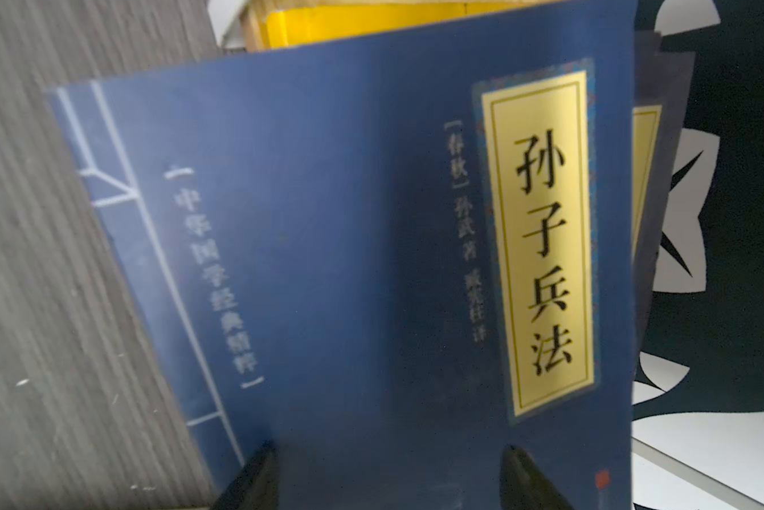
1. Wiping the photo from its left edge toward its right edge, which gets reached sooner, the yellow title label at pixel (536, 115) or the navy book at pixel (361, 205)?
The navy book.
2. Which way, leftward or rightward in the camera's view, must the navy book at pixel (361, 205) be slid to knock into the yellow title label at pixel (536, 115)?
Rightward.
